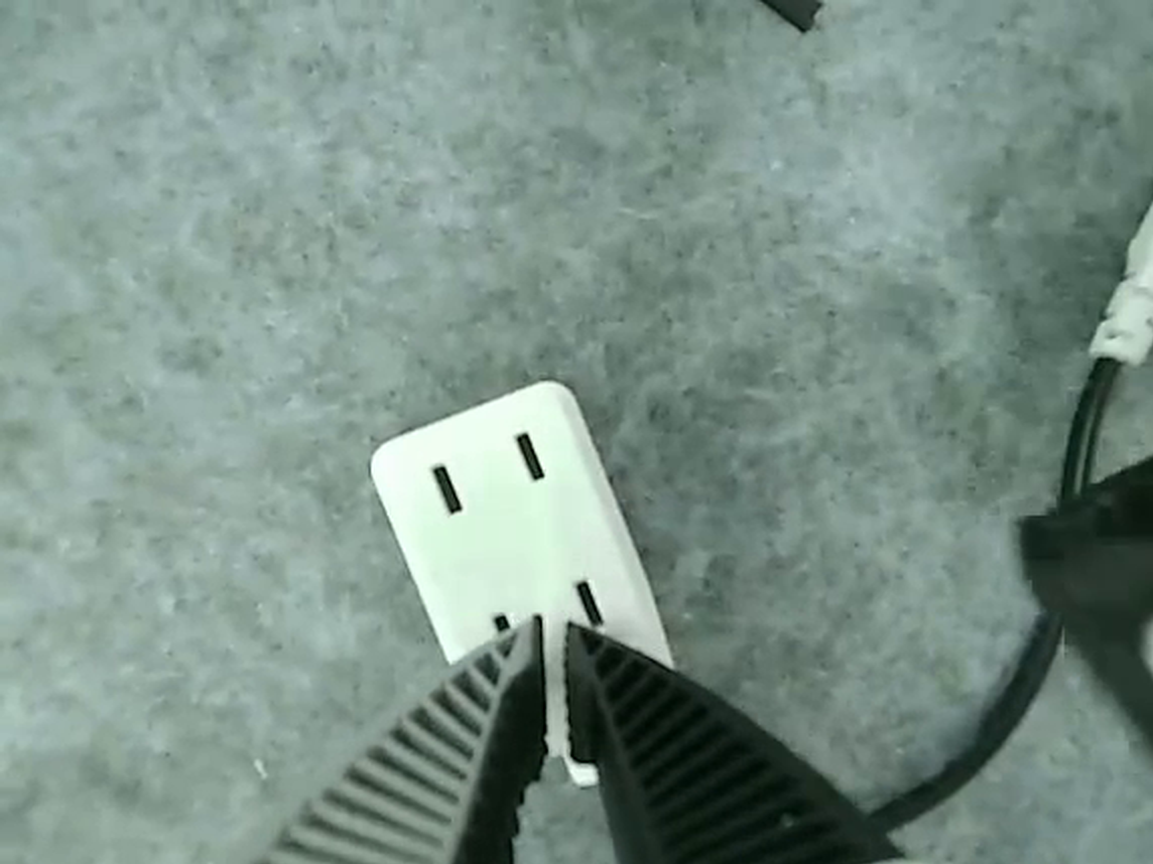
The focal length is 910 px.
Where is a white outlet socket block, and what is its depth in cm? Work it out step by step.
Pixel: (476, 554)
Endpoints: (436, 634), (638, 553)
Span in pixels = √((638 − 436)² + (634 − 553)²) = 218 px
Real span ≈ 3.0 cm
Distance = focal length × real span / span in pixels = 910 × 3.0 / 218 = 12.5 cm
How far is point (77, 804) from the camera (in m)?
0.125
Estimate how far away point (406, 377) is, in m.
0.118
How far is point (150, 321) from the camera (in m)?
0.114
